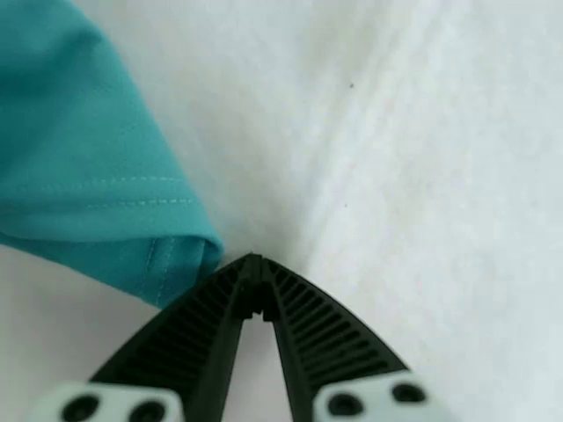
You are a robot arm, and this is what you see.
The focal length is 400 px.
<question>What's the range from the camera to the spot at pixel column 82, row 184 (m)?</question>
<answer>0.112 meters</answer>
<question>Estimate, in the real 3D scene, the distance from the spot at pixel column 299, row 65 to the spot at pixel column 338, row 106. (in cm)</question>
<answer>1.7 centimeters</answer>
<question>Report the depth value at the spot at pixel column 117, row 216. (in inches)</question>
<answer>4.6 inches</answer>
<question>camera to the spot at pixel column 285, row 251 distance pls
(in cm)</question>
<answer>13.2 centimeters</answer>
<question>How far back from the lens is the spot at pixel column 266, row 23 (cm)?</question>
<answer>11.7 centimeters</answer>
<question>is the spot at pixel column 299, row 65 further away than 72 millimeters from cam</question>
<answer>Yes</answer>
